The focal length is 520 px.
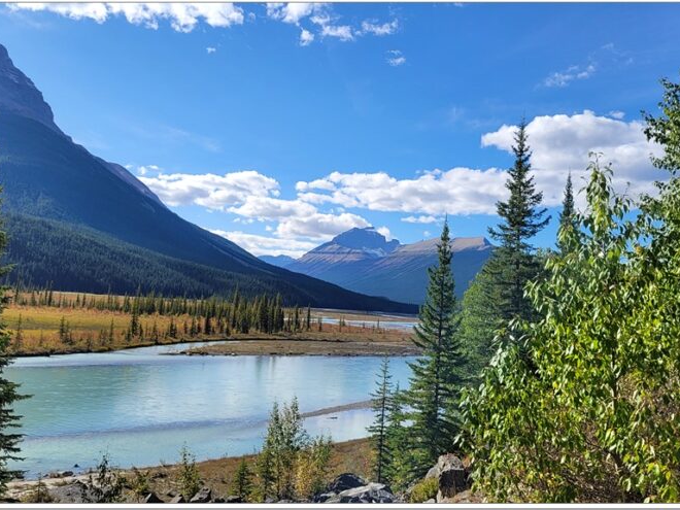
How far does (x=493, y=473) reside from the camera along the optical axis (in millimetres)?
6895

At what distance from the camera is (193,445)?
37.9 m

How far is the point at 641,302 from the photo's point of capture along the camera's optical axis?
6.15m

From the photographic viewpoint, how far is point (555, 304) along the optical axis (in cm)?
650

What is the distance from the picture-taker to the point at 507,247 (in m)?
29.3

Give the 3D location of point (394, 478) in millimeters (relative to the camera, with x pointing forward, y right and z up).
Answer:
(32106, 3321, -13846)

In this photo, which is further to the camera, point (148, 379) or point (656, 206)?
point (148, 379)

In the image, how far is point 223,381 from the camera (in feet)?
220

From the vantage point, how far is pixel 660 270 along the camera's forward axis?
6012 mm

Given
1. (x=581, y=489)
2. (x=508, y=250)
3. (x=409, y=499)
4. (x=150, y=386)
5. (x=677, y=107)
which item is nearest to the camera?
(x=581, y=489)

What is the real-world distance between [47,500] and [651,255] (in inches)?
771

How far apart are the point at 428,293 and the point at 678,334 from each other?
2760 cm

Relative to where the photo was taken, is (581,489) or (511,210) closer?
(581,489)

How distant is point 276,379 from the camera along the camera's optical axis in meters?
71.4

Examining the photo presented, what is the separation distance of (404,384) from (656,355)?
63529 mm

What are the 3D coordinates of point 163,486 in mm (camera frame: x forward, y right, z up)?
(27195, -9484, -12430)

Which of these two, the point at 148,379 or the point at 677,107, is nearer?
the point at 677,107

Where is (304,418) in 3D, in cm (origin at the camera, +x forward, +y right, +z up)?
(4721, -330, -1504)

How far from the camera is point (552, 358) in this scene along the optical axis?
666 cm

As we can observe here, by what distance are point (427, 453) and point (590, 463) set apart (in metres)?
24.6

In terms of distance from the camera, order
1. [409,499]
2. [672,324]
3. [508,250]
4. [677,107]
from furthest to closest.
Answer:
[508,250] → [409,499] → [677,107] → [672,324]

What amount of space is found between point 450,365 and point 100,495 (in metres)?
21.1

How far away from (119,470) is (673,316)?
25.1 meters
